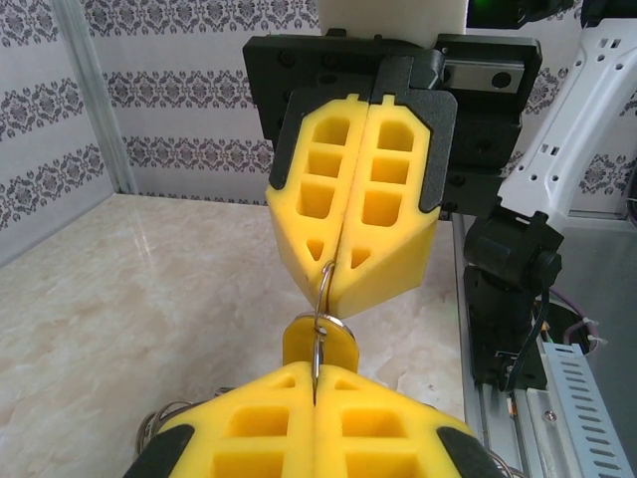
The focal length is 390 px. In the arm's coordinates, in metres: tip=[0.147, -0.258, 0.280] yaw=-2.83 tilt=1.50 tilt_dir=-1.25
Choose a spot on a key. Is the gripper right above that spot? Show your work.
Key: at (338, 348)
Where the gripper would land: below the image
Offset right in the image ≈ 0.007 m
Offset up in the image ≈ 0.011 m
Image right, in the arm's axes = (cos(yaw), sin(yaw)) = (cos(-2.83), sin(-2.83)) = (-0.952, -0.307)
Image up, in the arm's axes = (-sin(yaw), cos(yaw)) = (0.307, -0.952)
Move = offset right · image right + offset up · image up = 0.007 · (-0.952, -0.307) + 0.011 · (0.307, -0.952) = (-0.003, -0.013) m
Goal = tip + move = (0.147, -0.258) + (-0.003, -0.013) = (0.144, -0.271) m
Distance to move = √((-0.003)² + (-0.013)²) = 0.013 m
Lined up (within 0.02 m)? 0.013 < 0.02, so yes
